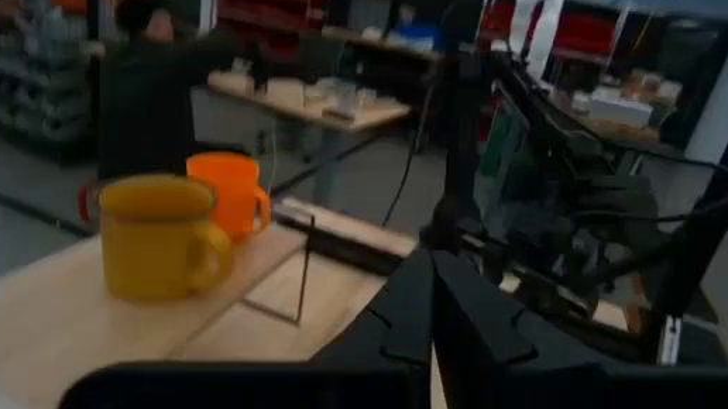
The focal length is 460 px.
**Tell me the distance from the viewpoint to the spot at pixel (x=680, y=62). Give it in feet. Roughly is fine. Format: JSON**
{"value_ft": 13}

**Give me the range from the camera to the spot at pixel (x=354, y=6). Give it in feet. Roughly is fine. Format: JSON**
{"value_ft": 14}

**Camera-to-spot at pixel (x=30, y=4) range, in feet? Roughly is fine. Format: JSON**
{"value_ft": 10}

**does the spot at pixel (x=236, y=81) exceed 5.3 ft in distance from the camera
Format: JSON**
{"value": true}

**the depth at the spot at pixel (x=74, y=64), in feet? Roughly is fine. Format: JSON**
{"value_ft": 10}

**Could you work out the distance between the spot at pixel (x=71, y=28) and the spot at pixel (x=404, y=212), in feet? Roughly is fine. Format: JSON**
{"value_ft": 8}

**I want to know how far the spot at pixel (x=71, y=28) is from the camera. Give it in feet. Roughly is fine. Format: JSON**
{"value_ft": 10}

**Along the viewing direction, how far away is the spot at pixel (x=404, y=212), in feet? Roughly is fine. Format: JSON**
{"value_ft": 10}

